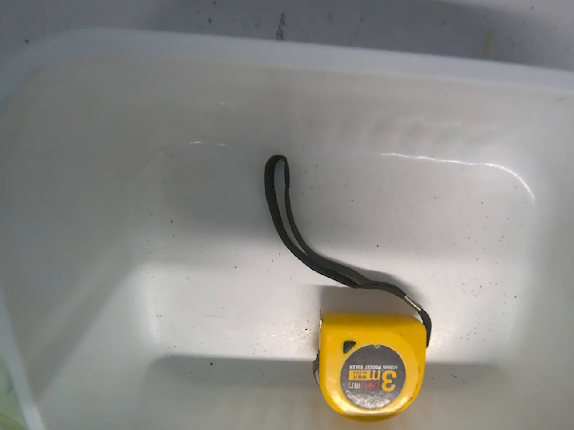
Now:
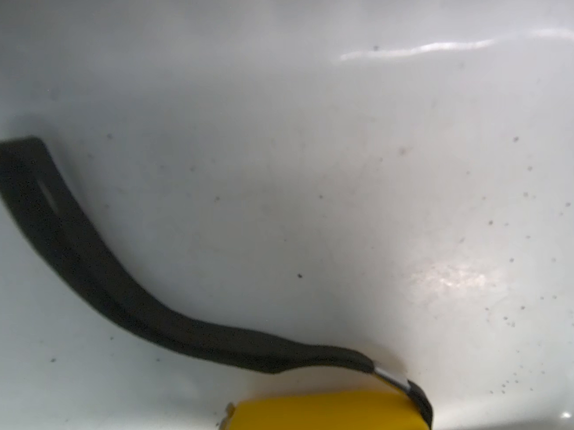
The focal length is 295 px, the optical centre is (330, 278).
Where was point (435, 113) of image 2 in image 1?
[450, 185]
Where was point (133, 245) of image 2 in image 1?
[306, 214]
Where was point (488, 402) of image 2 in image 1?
[458, 346]
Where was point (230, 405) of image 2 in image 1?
[319, 316]
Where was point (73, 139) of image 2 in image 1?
[302, 162]
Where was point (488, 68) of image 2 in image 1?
[473, 172]
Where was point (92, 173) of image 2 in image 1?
[302, 178]
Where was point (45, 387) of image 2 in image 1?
[223, 283]
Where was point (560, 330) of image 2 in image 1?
[498, 305]
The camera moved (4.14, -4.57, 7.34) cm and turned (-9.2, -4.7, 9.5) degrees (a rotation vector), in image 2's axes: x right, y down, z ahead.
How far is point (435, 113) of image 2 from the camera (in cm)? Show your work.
Same point in image 1: (450, 185)
Lens distortion: small, but non-square pixels can throw off triangulation
Estimated depth ≈ 6.4 cm
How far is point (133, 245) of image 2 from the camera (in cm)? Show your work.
Same point in image 1: (306, 214)
Lens distortion: small
Corrected for the turn = (306, 214) rotated by (9.2, 4.7, -9.5) degrees = (315, 166)
Disparity in x = 315 − 133 = 182 px
Pixels from centre = 315 − 330 = -15 px
Depth = (focal length × move right − pixels from centre × move ahead) ÷ disparity = (295 × 4.14 − (-15) × 7.34) ÷ 182 = (1221.3 − (-110.1)) ÷ 182 = 1331.4 ÷ 182 = 7.3 cm
